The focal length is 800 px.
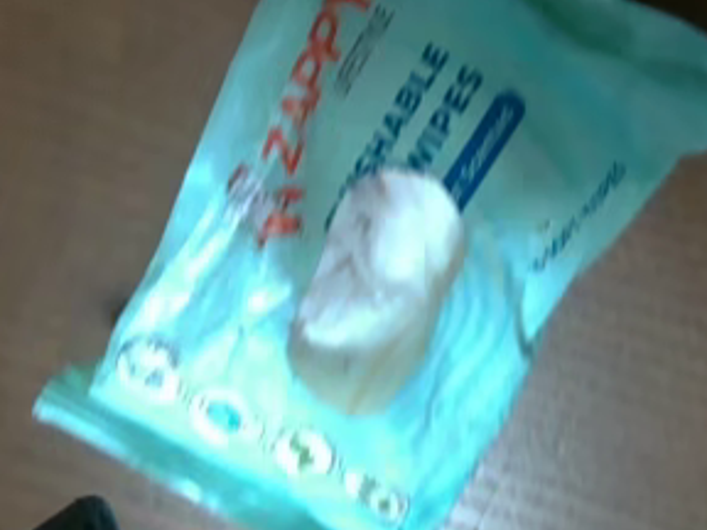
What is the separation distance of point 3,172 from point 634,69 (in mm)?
127

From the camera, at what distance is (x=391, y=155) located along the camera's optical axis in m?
0.118

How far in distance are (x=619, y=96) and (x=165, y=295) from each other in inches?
3.28

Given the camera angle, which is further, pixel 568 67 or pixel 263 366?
pixel 263 366

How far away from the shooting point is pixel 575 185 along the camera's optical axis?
0.115 m

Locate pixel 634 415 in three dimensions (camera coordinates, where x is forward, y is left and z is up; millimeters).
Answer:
(161, -59, -31)

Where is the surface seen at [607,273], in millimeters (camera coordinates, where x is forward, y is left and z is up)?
(154, -50, -2)

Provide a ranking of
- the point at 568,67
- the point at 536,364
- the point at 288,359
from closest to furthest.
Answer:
the point at 568,67, the point at 288,359, the point at 536,364

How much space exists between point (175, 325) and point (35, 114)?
0.057m

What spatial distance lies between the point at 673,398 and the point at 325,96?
9.5 cm

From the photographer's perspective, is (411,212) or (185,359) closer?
(411,212)

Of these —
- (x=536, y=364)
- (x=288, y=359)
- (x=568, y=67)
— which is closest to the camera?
(x=568, y=67)

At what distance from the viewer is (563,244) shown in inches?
4.64

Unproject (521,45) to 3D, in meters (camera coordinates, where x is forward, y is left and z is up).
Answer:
(0.114, -0.025, 0.032)

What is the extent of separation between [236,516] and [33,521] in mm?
68

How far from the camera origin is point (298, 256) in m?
0.128

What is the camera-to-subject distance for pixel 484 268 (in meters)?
0.121

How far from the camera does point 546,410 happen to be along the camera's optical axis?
164mm

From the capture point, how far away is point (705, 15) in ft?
0.452

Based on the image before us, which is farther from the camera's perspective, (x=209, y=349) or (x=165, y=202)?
(x=165, y=202)

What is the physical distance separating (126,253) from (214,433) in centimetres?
4.5

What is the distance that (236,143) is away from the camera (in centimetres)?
13.0

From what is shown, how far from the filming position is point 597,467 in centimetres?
16.6
